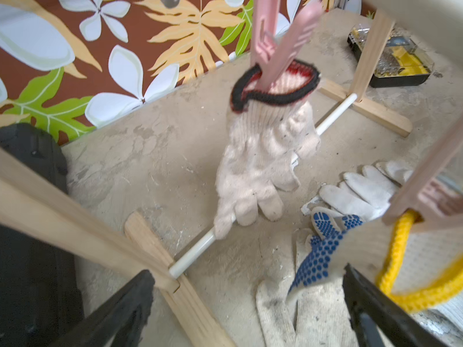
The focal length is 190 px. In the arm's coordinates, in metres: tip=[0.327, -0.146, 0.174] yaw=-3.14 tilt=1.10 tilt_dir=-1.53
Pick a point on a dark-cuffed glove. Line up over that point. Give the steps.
Dark-cuffed glove: pixel (260, 143)
Going straight down, the gripper lands at: (260, 304)
Gap right in the picture: about 0.008 m
Gap up in the picture: about 0.091 m
Picture right, in the arm's axes = (cos(yaw), sin(yaw)) = (cos(-3.14), sin(-3.14)) = (-1.000, -0.002)
Picture up, in the arm's axes = (-sin(yaw), cos(yaw)) = (0.002, -1.000)
Move = gap right * picture right + gap up * picture up = 0.008 * (-1.000, -0.002) + 0.091 * (0.002, -1.000) = (-0.008, -0.091) m
Goal = tip + move = (0.327, -0.146) + (-0.008, -0.091) = (0.319, -0.237) m
Length of the move = sqrt((-0.008)^2 + (-0.091)^2) = 0.091 m
Lined up to begin with (within 0.02 m)? 0.091 >= 0.02, so no
